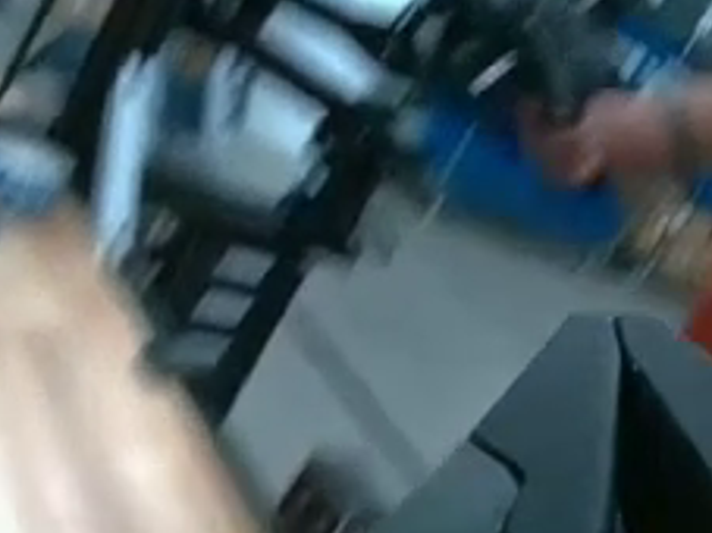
<question>If you stretched a string from the surface at (672, 7) straight to the surface at (136, 164), how long would it be?</question>
<answer>about 4072 mm</answer>
<question>Find the distance between the surface at (685, 377) and the camera.</question>
<answer>about 85 mm</answer>
<question>Check if the surface at (192, 271) is closer to camera than the surface at (136, 164).</question>
<answer>no</answer>
<question>how far away is the surface at (657, 374) from the camera in this shot</question>
<answer>about 86 mm</answer>
